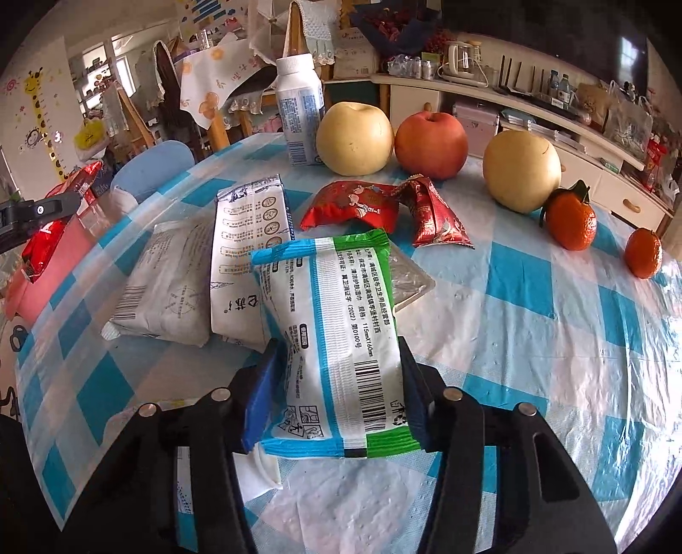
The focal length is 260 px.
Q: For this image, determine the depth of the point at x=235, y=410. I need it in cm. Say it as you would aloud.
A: Seven centimetres.
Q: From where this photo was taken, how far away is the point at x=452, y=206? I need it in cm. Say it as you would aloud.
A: Twenty-one centimetres.
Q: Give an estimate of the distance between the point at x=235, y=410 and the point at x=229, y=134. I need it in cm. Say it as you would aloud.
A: One hundred sixty-seven centimetres.
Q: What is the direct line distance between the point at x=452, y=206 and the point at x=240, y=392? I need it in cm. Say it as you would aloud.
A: Twenty-one centimetres.
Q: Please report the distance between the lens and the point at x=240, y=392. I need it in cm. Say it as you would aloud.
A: Seven centimetres.
